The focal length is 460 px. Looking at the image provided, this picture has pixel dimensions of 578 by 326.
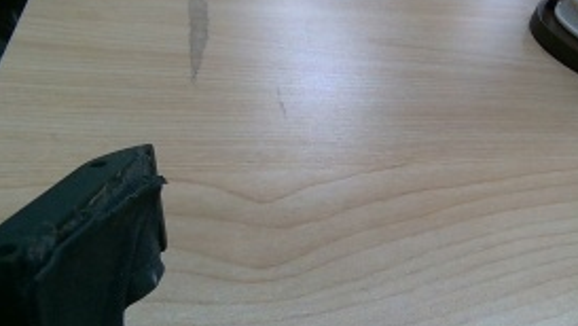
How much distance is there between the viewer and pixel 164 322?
124 mm

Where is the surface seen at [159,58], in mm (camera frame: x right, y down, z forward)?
(-55, -46, 206)

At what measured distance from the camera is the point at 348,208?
0.158m

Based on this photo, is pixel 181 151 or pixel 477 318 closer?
pixel 477 318

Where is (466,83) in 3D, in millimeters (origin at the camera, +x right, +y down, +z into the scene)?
(92, -41, 227)

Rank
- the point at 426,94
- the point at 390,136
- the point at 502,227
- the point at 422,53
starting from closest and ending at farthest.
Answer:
the point at 502,227 → the point at 390,136 → the point at 426,94 → the point at 422,53

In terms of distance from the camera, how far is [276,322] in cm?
12.6

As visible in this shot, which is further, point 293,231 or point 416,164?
point 416,164

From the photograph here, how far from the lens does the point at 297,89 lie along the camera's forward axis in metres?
0.203

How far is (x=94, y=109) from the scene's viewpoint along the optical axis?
178 millimetres

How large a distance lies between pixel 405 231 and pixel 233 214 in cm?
5.7

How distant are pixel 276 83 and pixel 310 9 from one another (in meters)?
0.077

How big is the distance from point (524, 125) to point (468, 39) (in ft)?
0.261

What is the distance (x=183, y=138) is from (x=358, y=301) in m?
0.086

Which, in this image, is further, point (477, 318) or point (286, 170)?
point (286, 170)

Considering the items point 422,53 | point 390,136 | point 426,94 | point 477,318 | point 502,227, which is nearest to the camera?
point 477,318

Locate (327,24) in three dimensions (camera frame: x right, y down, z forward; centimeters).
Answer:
(2.1, -7.6, 25.0)

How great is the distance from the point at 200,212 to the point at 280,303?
4.0cm

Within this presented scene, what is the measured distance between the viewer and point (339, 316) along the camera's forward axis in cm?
12.9

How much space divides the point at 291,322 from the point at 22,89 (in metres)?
0.132

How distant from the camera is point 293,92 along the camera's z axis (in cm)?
20.1

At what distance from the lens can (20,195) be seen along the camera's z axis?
5.79 inches

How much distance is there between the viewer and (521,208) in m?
0.168
